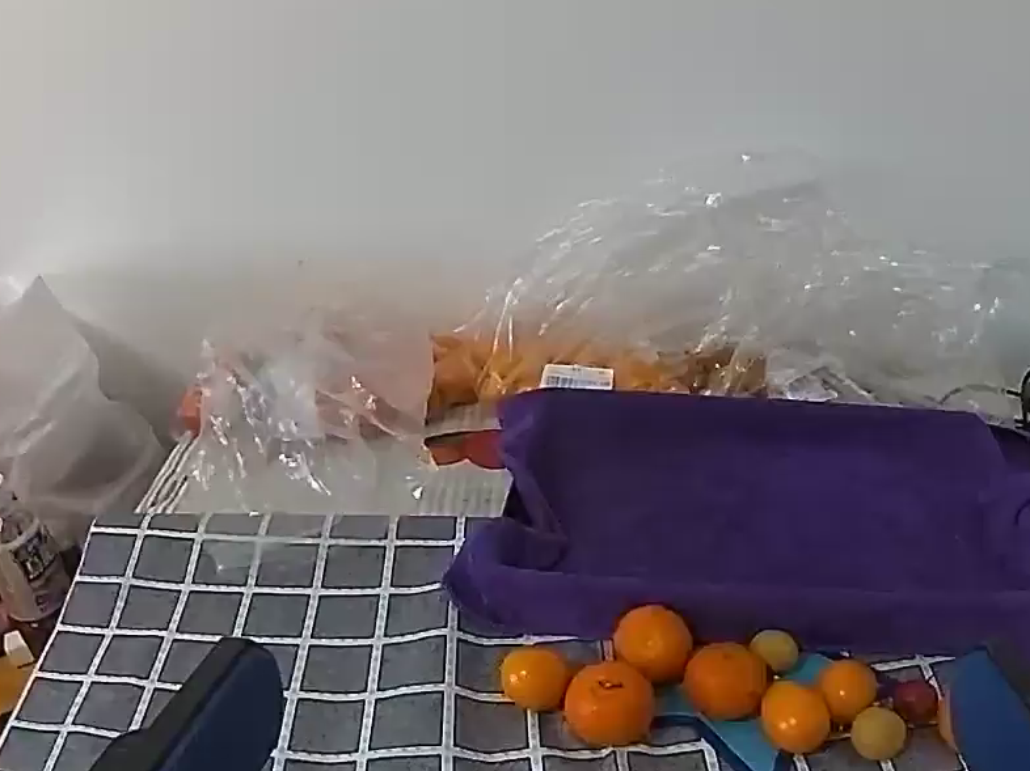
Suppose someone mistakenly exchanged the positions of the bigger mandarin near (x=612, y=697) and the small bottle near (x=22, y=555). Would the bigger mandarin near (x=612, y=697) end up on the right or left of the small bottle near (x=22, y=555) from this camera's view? Left
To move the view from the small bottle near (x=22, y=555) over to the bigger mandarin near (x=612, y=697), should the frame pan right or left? Right
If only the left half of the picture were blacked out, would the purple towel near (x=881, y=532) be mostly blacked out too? No
